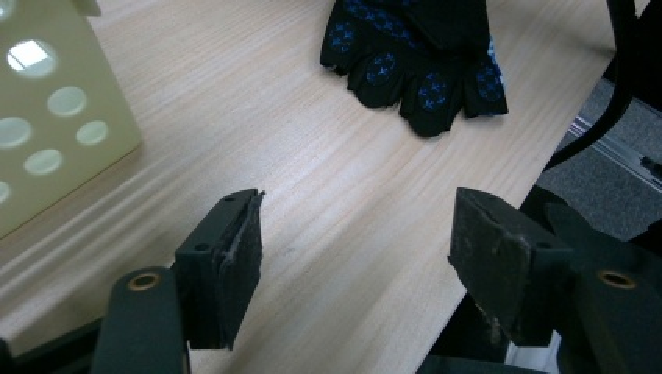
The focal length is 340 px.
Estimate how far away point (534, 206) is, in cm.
25.3
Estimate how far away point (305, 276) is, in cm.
11.9
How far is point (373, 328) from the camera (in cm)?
11.5
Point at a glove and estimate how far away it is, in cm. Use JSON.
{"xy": [428, 67], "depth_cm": 16.3}
